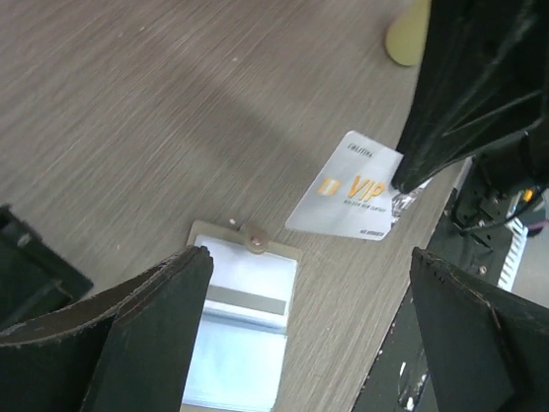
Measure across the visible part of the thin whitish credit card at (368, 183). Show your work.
Actual size ~ 5.2 cm
Edges: (334, 234), (392, 150)
Size in pixels = sqrt((392 - 334)**2 + (234 - 150)**2) = 102 px
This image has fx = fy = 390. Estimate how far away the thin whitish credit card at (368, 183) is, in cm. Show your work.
Depth = focal length * actual size / size in pixels = 390 * 5.2 / 102 = 19.9 cm
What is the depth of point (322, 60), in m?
0.45
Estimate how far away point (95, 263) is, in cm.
30.0
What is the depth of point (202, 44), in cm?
38.9
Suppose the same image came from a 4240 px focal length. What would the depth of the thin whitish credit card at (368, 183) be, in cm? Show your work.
Depth = focal length * actual size / size in pixels = 4240 * 5.2 / 102 = 216.2 cm
